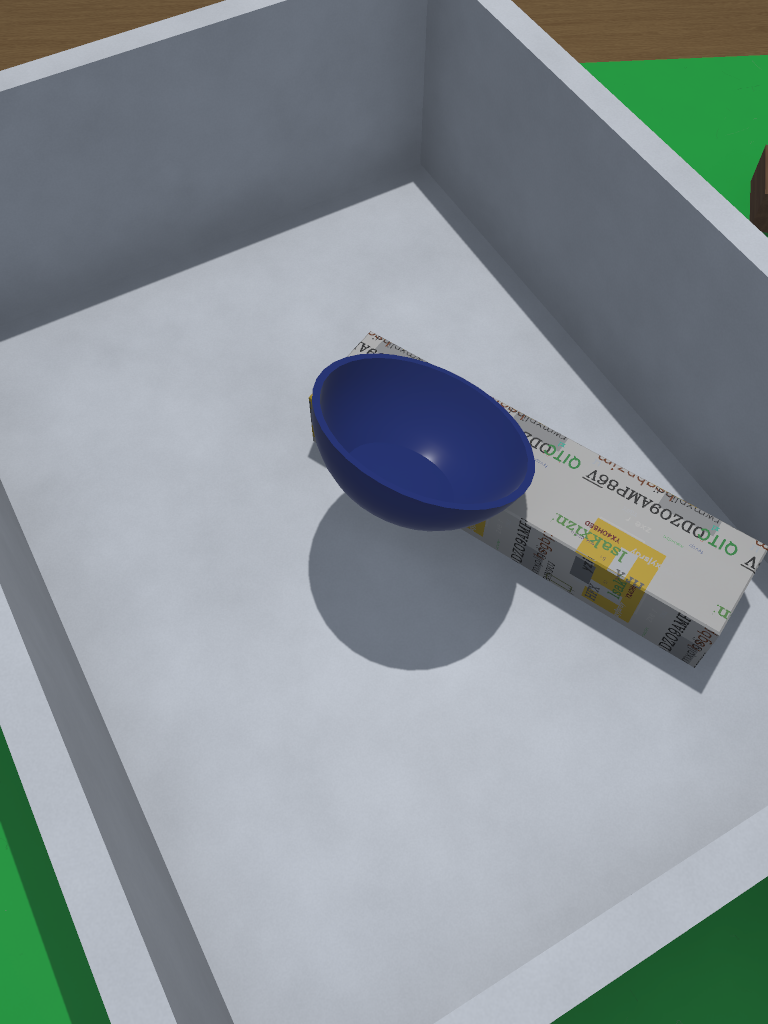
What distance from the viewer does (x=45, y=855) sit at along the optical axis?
1.152 feet

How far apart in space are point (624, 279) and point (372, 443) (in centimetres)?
13.4

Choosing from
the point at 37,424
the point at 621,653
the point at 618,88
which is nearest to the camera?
the point at 621,653

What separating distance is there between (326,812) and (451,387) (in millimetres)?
175

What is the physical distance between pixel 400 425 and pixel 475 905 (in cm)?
18.6

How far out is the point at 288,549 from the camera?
413 millimetres

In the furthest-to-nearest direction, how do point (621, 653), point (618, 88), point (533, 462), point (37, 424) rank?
point (618, 88) → point (37, 424) → point (621, 653) → point (533, 462)

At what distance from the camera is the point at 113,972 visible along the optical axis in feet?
0.731

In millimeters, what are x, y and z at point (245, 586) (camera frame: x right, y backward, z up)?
(-59, -404, -32)

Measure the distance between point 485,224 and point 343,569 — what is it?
0.213 metres

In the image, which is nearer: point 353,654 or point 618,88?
point 353,654

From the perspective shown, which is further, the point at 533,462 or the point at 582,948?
the point at 533,462

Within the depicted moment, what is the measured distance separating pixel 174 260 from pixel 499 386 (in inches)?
7.30

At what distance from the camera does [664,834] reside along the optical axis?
1.157ft

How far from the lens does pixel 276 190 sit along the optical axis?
0.502m

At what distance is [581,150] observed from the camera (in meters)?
0.401

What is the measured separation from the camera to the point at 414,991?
1.069 ft

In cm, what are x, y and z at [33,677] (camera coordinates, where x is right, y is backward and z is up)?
(-9.6, -26.0, -4.5)

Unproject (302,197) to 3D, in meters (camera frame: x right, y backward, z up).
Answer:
(-0.044, -0.515, 0.170)

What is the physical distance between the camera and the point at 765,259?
34.1cm

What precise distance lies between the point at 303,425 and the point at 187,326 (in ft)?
0.282

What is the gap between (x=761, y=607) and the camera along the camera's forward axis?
1.312ft

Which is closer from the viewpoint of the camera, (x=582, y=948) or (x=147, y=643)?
(x=582, y=948)
